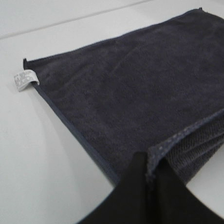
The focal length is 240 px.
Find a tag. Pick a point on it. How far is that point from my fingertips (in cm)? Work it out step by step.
Where the fingertips would meet: pixel (146, 169), depth ≈ 12.1 cm
Tag: pixel (22, 79), depth ≈ 29.3 cm
Forward = object depth − fingertip depth = 29.3 − 12.1 = 17.2 cm
Right of the fingertips ≈ -15.1 cm
Down from the fingertips ≈ -6.4 cm
Distance = √(forward² + right² + down²) = √(17.2² + (-15.1)² + (-6.4)²) = 23.8 cm
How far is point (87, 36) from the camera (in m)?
0.394
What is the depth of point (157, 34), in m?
0.396
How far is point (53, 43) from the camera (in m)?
0.377
